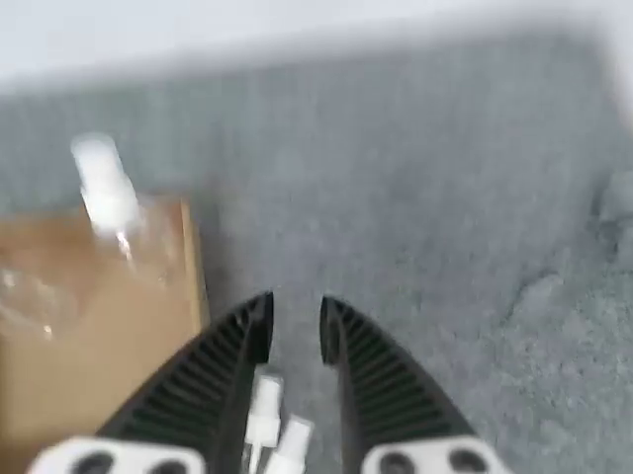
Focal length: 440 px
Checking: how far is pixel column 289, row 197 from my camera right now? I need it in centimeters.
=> The depth is 41.0 cm.
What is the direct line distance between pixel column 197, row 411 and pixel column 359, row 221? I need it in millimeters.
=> It's about 327 mm.
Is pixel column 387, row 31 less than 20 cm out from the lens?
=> no
